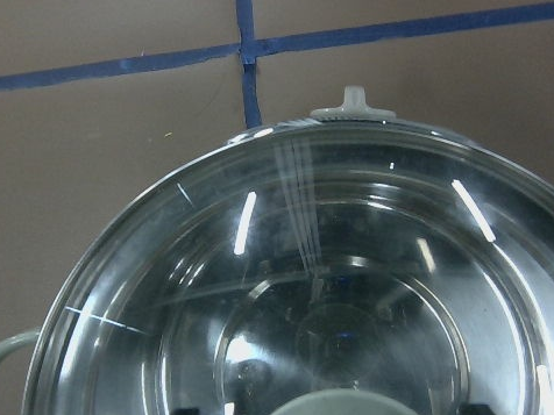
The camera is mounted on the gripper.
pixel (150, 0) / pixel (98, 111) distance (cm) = 7.6
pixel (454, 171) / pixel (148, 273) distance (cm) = 12.9
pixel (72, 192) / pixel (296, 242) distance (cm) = 17.4
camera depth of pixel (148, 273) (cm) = 22.5
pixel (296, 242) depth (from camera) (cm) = 24.3
